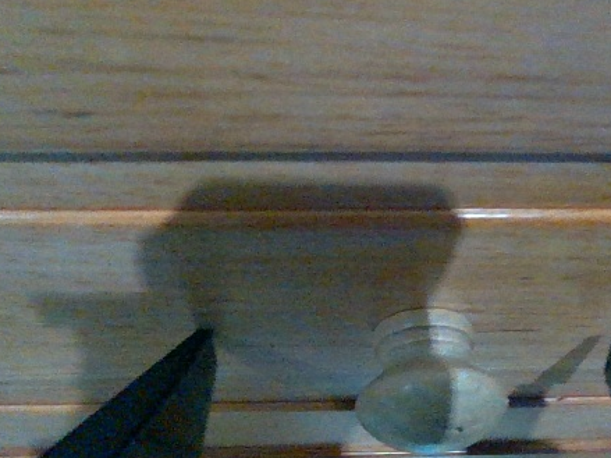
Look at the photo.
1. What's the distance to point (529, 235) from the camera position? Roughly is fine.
around 8 cm
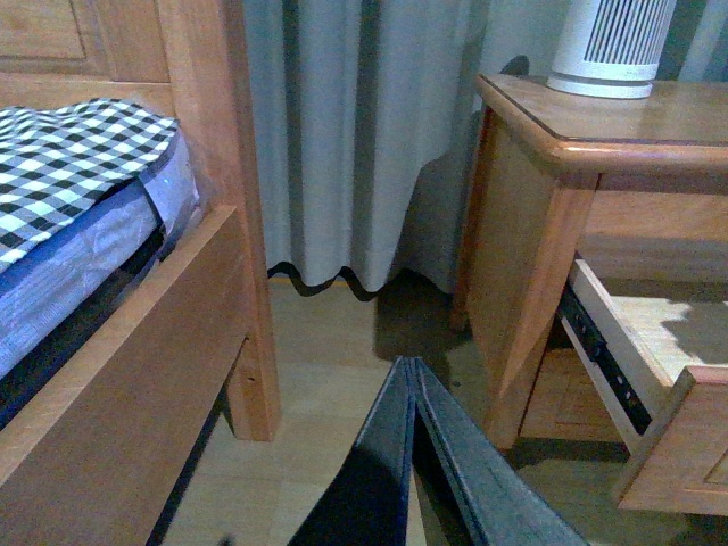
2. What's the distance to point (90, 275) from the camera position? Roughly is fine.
around 27 cm
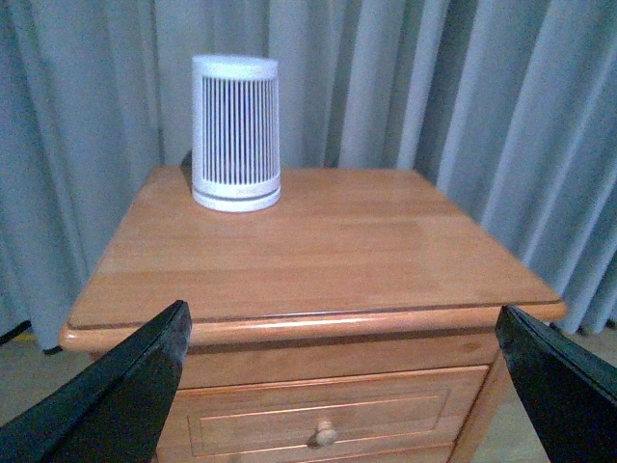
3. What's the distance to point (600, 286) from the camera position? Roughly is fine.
around 106 cm
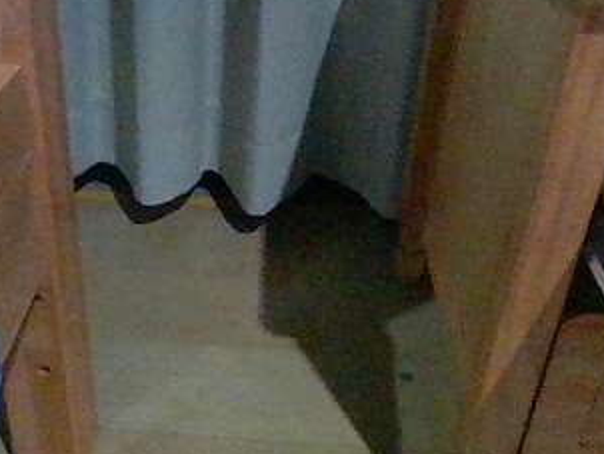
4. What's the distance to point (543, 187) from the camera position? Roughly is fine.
around 45 cm
